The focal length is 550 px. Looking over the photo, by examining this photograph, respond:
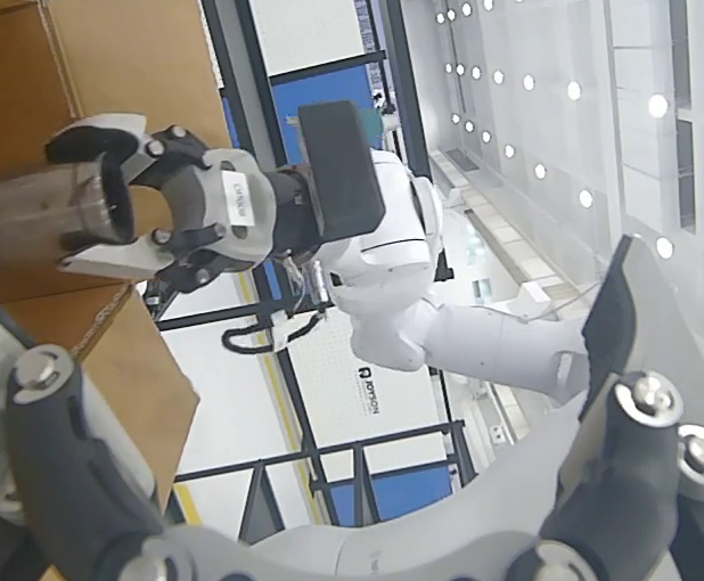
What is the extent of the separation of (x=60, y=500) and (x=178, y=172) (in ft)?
0.905

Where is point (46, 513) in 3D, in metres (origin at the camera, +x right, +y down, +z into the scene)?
(-0.036, 0.026, 0.067)

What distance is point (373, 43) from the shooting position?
2899mm

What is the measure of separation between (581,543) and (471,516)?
1.610 ft

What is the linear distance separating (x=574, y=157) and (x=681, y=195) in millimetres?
1383

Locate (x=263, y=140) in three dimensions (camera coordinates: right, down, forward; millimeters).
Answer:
(-201, -339, 1212)

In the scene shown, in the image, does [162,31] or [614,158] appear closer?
[162,31]

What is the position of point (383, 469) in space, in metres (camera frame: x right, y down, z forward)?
(0.217, 1.236, 3.968)

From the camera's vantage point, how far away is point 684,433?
0.270 ft

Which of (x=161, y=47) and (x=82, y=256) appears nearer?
(x=82, y=256)

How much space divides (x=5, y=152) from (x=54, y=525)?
0.421m

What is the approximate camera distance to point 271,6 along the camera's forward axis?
281.7cm

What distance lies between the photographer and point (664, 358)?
95 mm

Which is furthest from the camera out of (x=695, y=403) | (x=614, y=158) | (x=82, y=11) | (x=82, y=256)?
(x=614, y=158)

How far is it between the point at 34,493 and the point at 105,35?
0.413 meters

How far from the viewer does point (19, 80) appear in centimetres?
37.3

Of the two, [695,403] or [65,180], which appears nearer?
[695,403]

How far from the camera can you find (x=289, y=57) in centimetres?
294.7

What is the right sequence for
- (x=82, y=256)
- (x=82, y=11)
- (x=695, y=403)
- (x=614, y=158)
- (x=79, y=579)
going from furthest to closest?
(x=614, y=158) → (x=82, y=11) → (x=82, y=256) → (x=695, y=403) → (x=79, y=579)

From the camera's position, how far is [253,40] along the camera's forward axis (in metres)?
1.222

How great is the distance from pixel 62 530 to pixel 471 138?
7925 mm

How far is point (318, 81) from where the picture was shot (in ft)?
9.742

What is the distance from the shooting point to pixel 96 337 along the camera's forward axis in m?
0.389
